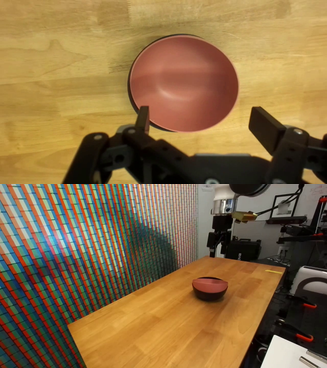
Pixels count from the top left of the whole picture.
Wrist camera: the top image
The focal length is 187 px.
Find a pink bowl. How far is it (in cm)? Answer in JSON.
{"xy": [184, 82], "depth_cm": 37.0}
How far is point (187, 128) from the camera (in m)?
0.329
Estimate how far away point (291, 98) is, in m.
0.423
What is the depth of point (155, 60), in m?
0.339
